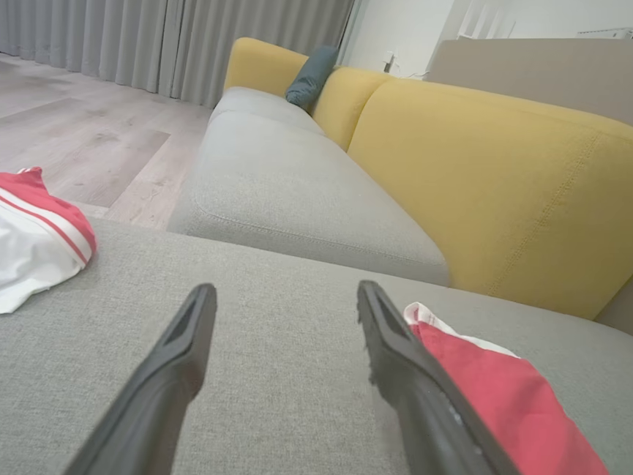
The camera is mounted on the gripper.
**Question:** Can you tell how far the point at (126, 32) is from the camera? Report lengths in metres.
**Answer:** Depth: 3.14 m.

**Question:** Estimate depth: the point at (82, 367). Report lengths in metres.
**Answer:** The point at (82, 367) sits about 0.22 m away.

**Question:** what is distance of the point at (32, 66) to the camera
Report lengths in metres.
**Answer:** Maybe 2.88 m.

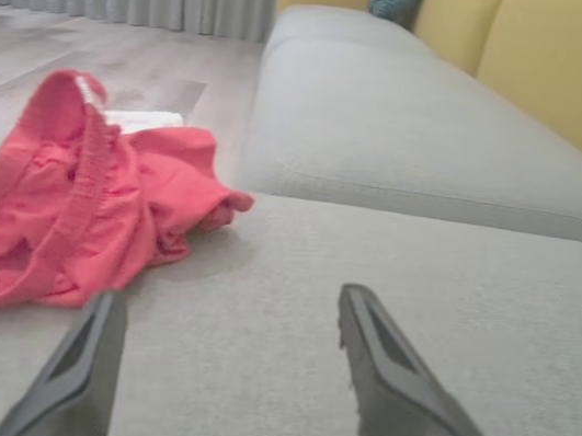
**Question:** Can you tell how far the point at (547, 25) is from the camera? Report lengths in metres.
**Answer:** Depth: 1.31 m.

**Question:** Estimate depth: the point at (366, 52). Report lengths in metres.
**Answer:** The point at (366, 52) sits about 1.45 m away.

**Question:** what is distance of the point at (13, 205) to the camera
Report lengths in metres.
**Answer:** Maybe 0.30 m.

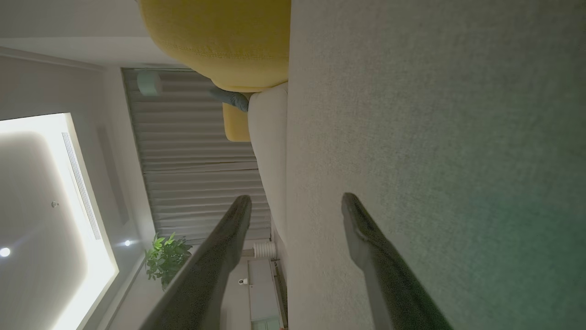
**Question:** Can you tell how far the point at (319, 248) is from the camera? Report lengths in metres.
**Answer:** Depth: 0.25 m.

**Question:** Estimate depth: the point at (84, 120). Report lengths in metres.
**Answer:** The point at (84, 120) sits about 2.75 m away.

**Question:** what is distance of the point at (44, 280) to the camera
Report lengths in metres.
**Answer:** Maybe 2.00 m.

